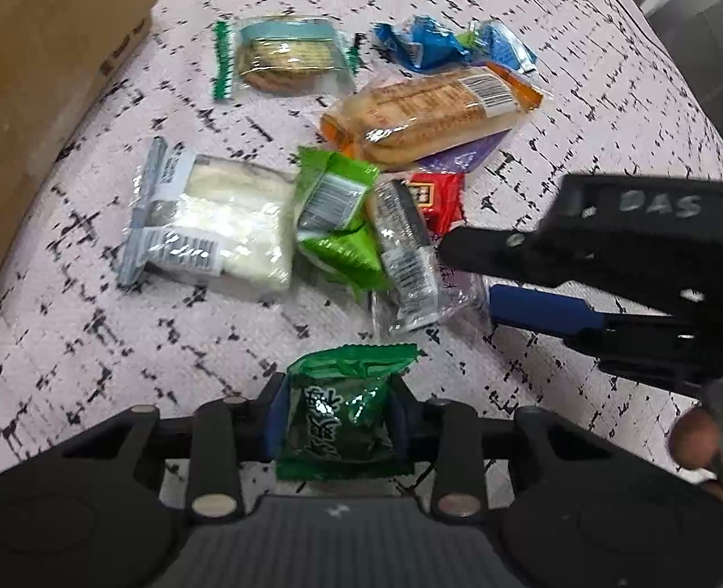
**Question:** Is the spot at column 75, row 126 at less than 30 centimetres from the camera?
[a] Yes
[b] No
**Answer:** a

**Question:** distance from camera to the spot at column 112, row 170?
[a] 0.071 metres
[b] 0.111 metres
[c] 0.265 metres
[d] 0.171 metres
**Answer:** d

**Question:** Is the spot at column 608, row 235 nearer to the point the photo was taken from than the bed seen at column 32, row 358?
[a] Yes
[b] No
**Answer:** a

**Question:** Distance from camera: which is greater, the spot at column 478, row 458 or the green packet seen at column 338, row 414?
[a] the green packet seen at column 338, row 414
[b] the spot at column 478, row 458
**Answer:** a

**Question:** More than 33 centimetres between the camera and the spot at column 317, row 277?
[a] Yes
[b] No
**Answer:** b

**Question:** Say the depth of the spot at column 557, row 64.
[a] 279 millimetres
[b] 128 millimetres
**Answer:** a

